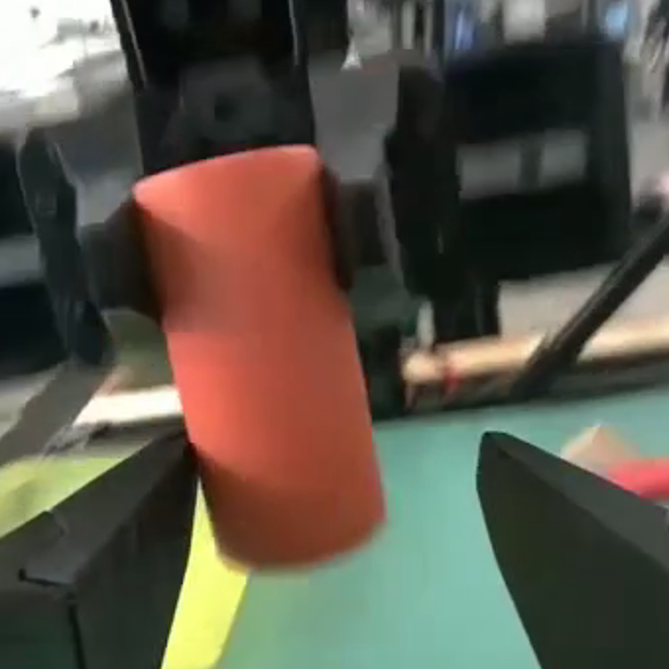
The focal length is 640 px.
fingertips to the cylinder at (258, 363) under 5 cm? Yes
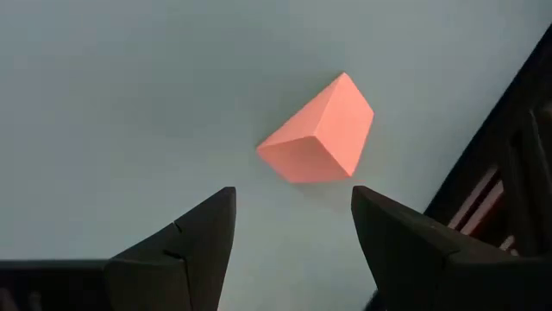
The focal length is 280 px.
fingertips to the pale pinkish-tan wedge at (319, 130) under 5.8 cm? Yes
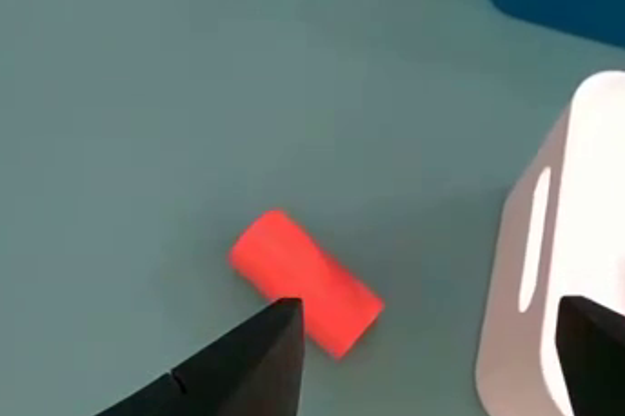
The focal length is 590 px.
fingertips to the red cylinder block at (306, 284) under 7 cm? No
